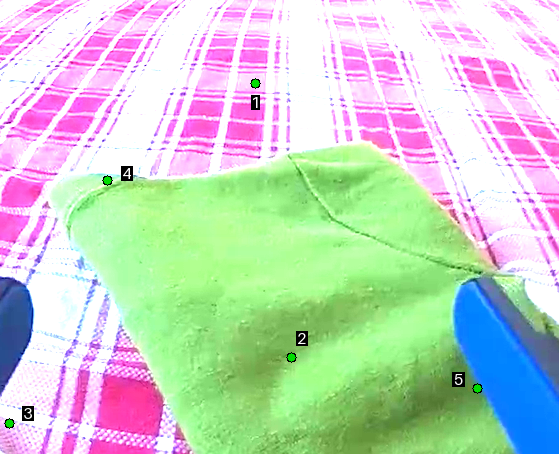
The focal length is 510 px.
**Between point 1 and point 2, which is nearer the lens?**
point 2

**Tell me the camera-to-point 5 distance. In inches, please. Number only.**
8.6

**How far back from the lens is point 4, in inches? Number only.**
12.0

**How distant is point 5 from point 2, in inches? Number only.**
3.5

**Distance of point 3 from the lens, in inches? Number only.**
8.6

